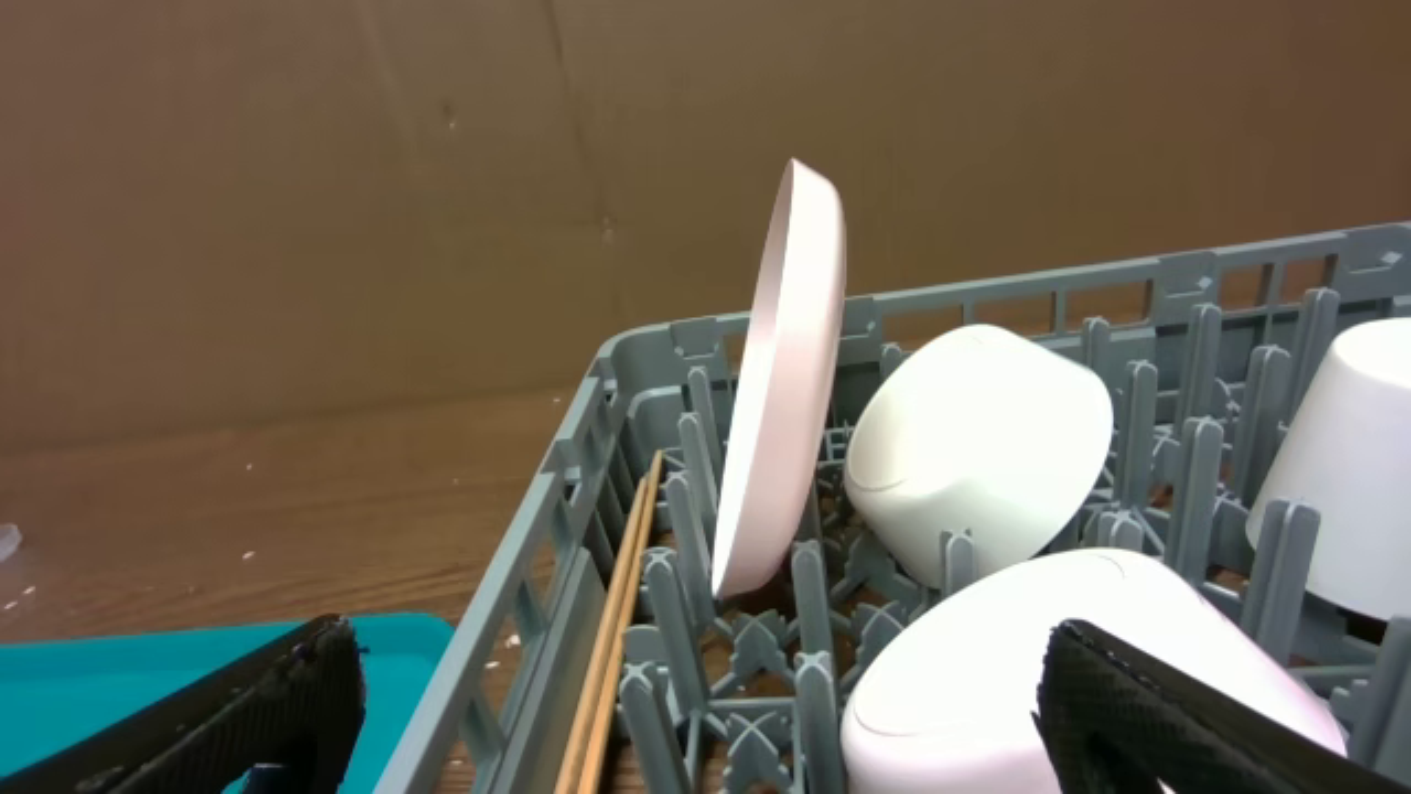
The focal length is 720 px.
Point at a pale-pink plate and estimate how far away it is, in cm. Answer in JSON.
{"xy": [796, 312], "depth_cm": 22.2}
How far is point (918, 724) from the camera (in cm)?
17.0
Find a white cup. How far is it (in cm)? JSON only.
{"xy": [1339, 473], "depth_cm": 23.7}
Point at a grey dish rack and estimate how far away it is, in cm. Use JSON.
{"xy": [1202, 365], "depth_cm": 37.1}
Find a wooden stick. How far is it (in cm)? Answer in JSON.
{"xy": [633, 532], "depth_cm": 38.5}
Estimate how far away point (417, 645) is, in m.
0.37
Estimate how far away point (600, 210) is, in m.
0.59
